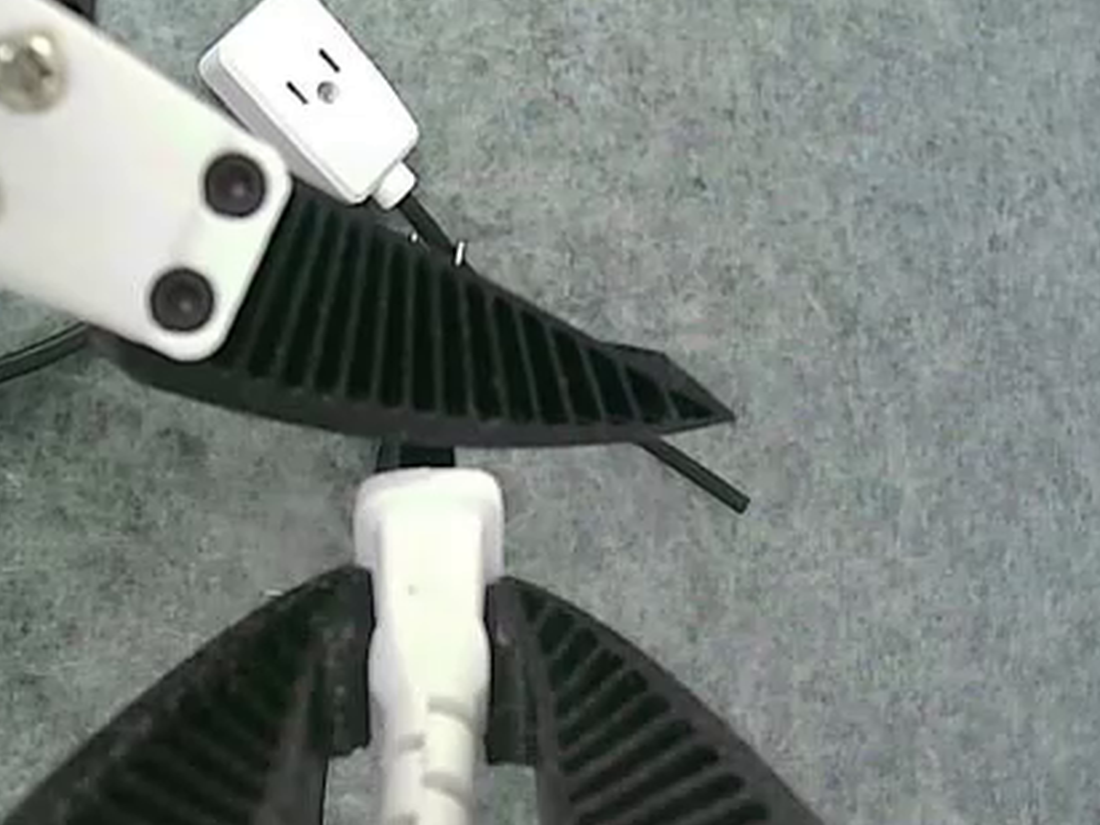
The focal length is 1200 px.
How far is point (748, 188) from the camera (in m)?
0.369
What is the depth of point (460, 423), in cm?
11.7
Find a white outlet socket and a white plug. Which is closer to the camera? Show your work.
White outlet socket: pixel (311, 89), depth ~ 29.0 cm
White plug: pixel (433, 698), depth ~ 11.8 cm
Comparison: 11.8 < 29.0
Answer: white plug
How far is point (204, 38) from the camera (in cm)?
30.0
